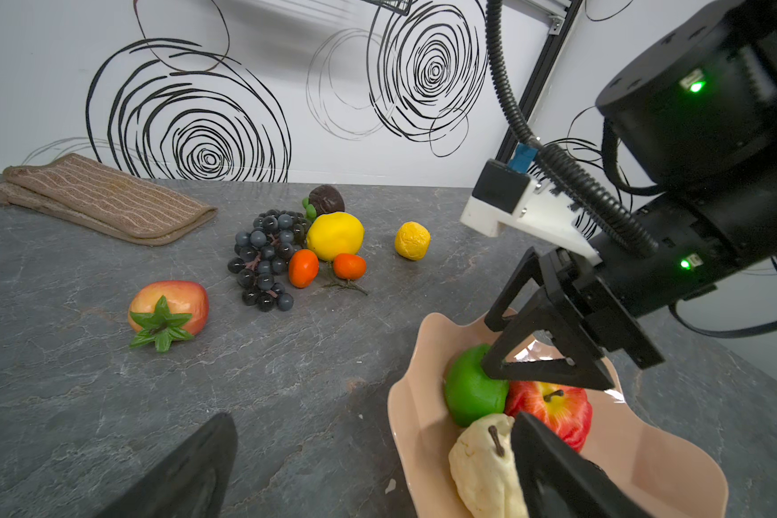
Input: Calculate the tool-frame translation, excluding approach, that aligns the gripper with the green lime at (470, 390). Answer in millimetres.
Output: 80 to the right and 114 down
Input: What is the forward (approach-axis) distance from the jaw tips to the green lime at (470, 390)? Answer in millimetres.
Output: 109
